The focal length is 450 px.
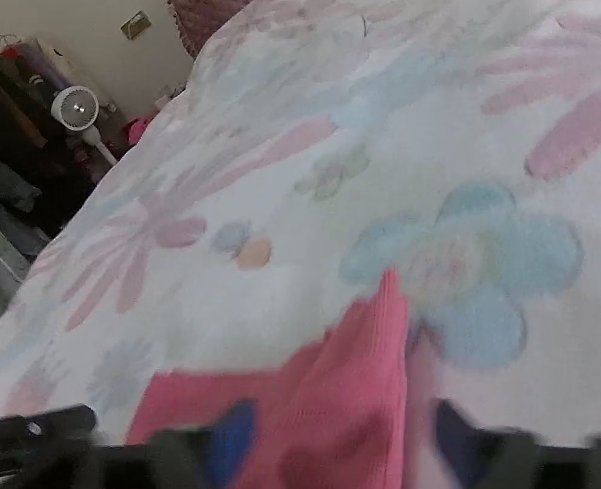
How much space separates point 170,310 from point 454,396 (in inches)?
10.35

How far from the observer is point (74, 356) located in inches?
16.68

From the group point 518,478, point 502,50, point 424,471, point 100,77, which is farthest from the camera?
point 100,77

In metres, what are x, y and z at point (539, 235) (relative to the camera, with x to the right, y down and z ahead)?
(0.122, -0.007, 0.212)

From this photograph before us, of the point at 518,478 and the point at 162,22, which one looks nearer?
the point at 518,478

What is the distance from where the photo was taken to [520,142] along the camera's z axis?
0.275 metres

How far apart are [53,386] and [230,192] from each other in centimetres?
27.7

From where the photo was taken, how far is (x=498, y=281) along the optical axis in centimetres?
20.7

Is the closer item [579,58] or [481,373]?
[481,373]

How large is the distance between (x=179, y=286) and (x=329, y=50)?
1.723 feet

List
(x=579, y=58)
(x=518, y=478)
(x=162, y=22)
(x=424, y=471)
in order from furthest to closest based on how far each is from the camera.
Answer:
1. (x=162, y=22)
2. (x=579, y=58)
3. (x=424, y=471)
4. (x=518, y=478)

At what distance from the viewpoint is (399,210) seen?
29.5cm

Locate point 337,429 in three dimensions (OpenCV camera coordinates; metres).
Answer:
(0.013, 0.067, 0.156)

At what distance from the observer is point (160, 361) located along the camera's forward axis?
12.90 inches

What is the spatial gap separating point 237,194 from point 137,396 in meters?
0.230

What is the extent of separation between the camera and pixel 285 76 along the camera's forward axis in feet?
2.516

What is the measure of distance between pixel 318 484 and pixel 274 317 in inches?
5.91

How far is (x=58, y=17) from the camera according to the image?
6.535 feet

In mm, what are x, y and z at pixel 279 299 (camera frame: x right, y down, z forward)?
(-14, 36, 299)

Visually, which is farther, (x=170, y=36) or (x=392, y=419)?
(x=170, y=36)

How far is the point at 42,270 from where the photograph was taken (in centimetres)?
80.5

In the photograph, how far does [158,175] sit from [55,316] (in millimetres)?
307

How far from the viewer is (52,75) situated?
202.5 centimetres
